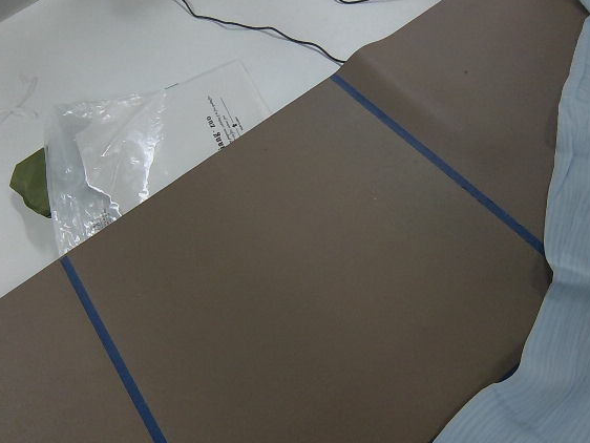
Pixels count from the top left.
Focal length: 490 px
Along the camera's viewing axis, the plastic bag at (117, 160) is 72 centimeters out.
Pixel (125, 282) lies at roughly 53 centimeters from the camera.
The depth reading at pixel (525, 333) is 45 centimeters.
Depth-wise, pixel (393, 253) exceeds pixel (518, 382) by 9 centimeters.
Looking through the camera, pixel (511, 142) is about 55 centimeters away.
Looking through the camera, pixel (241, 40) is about 86 centimeters away.
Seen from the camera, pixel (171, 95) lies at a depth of 82 centimeters.
